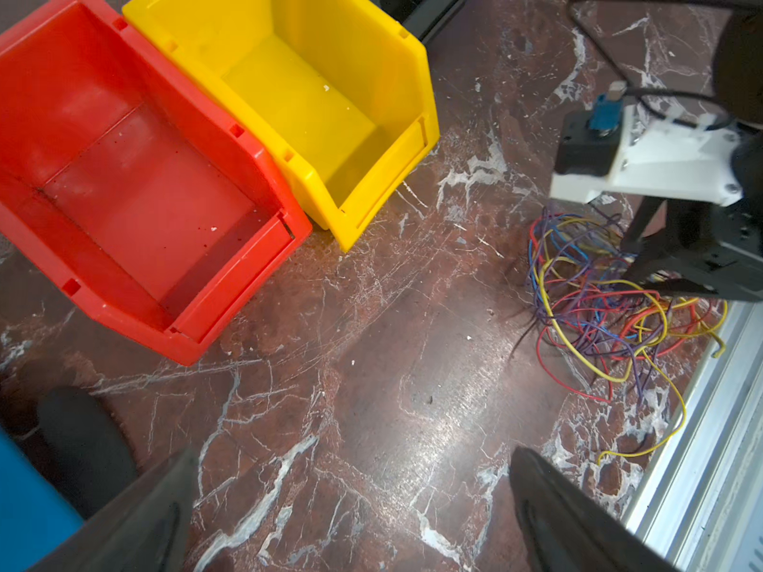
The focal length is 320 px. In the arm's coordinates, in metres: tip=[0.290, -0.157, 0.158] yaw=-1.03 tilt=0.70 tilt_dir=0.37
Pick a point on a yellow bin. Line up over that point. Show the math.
Yellow bin: pixel (315, 70)
Where the gripper would land: (324, 402)
Error right in the picture: about -0.011 m
Error up in the picture: about 0.262 m
Picture right, in the arm's axes = (cos(yaw), sin(yaw)) = (cos(-1.03), sin(-1.03)) = (0.515, -0.857)
Picture up, in the arm's axes = (-sin(yaw), cos(yaw)) = (0.857, 0.515)
Move = error right * picture right + error up * picture up = -0.011 * (0.515, -0.857) + 0.262 * (0.857, 0.515) = (0.219, 0.144) m
New position = tip + move = (0.290, -0.157) + (0.219, 0.144) = (0.509, -0.013) m
Distance to move = sqrt(0.219^2 + 0.144^2) = 0.262 m
Already lined up (within 0.02 m)? 0.262 >= 0.02, so no
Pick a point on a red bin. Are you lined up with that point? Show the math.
Red bin: pixel (134, 191)
Where the gripper would land: (324, 402)
Error right in the picture: about -0.145 m
Error up in the picture: about 0.147 m
Picture right, in the arm's axes = (cos(yaw), sin(yaw)) = (cos(-1.03), sin(-1.03)) = (0.515, -0.857)
Picture up, in the arm's axes = (-sin(yaw), cos(yaw)) = (0.857, 0.515)
Move = error right * picture right + error up * picture up = -0.145 * (0.515, -0.857) + 0.147 * (0.857, 0.515) = (0.051, 0.200) m
New position = tip + move = (0.290, -0.157) + (0.051, 0.200) = (0.341, 0.043) m
Distance to move = sqrt(0.051^2 + 0.200^2) = 0.206 m
Lined up (within 0.02 m)? 0.206 >= 0.02, so no
